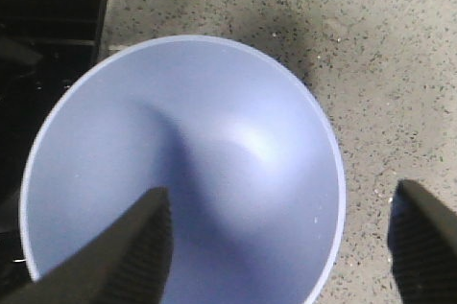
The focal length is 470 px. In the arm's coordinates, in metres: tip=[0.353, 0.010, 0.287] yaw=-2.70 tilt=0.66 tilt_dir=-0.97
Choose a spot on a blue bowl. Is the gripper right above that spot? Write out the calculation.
Blue bowl: at (199, 117)
Spot straight below the gripper: (318, 224)
Offset right in the picture ≈ -0.064 m
Offset up in the picture ≈ 0.060 m
Picture right, in the arm's axes = (cos(yaw), sin(yaw)) = (cos(-2.70), sin(-2.70)) = (-0.904, -0.427)
Picture up, in the arm's axes = (-sin(yaw), cos(yaw)) = (0.427, -0.904)
Move = offset right × picture right + offset up × picture up = -0.064 × (-0.904, -0.427) + 0.060 × (0.427, -0.904) = (0.083, -0.027) m
Goal = tip + move = (0.353, 0.010) + (0.083, -0.027) = (0.436, -0.017) m
Distance to move = √(0.083² + (-0.027)²) = 0.087 m
Lined up (within 0.02 m)? 0.087 ≥ 0.02, so no
